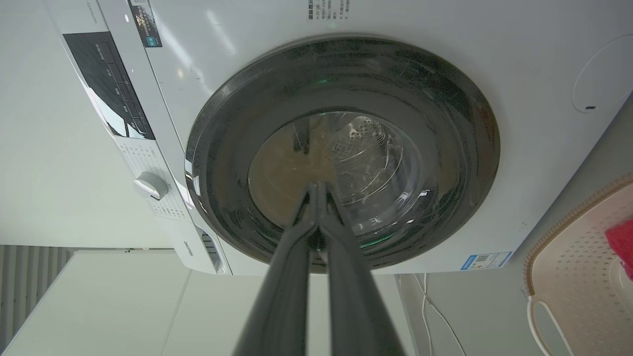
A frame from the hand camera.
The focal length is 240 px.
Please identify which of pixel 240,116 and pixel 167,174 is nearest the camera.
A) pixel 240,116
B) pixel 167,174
A
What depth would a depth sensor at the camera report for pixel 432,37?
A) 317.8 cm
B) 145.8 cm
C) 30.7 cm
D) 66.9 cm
C
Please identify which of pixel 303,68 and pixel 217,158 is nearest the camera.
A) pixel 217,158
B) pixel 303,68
B
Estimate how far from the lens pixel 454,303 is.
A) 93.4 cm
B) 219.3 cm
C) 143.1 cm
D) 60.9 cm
A
